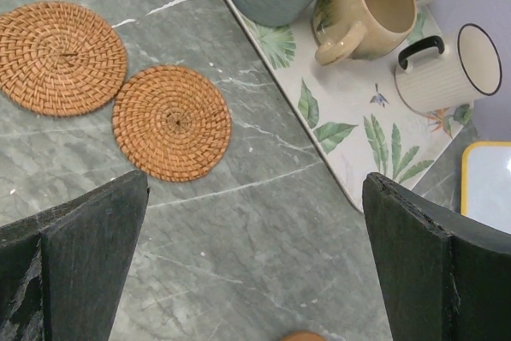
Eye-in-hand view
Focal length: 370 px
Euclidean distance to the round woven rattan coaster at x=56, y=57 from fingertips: 233 mm
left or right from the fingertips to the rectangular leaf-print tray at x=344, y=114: Right
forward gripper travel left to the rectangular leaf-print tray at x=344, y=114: 217 mm
